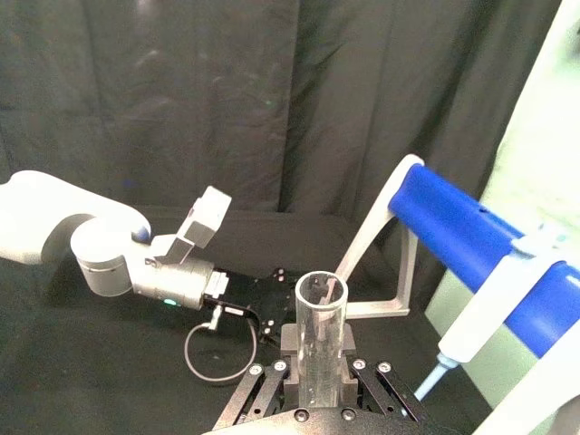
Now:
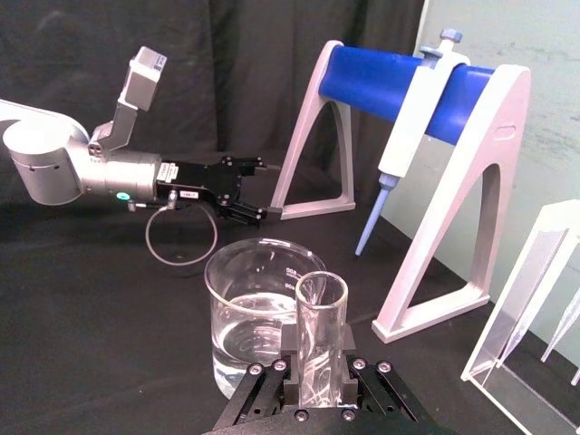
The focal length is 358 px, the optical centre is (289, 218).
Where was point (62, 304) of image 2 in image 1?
[96, 402]
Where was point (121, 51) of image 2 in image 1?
[201, 112]
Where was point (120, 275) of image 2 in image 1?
[155, 371]
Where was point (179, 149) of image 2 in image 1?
[241, 205]
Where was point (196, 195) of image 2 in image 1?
[241, 312]
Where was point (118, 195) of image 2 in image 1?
[165, 300]
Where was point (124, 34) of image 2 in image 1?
[206, 98]
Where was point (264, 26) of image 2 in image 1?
[343, 99]
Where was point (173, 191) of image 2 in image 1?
[218, 307]
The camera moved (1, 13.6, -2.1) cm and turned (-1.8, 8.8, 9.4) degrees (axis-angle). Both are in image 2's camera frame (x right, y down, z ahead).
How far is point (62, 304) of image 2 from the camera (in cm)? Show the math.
Same point in image 1: (96, 402)
Lens distortion: small
Corrected for the turn = (96, 402) rotated by (1.8, -8.8, -9.4) degrees = (59, 440)
Disparity in y = 440 - 304 = 136 px
Pixels from centre = 440 - 218 = 222 px
Depth = (focal length * move down - pixels from centre * move ahead) / disparity = (358 * 13.6 - 222 * (-2.1)) / 136 = (4868.8 - (-466.2)) / 136 = 5335 / 136 = 39.2 cm
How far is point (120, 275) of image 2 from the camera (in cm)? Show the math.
Same point in image 1: (155, 371)
Lens distortion: small
Corrected for the turn = (155, 371) rotated by (1.8, -8.8, -9.4) degrees = (119, 393)
Disparity in y = 393 - 275 = 118 px
Pixels from centre = 393 - 218 = 175 px
Depth = (focal length * move down - pixels from centre * move ahead) / disparity = (358 * 13.6 - 175 * (-2.1)) / 118 = (4868.8 - (-367.5)) / 118 = 5236.3 / 118 = 44.4 cm
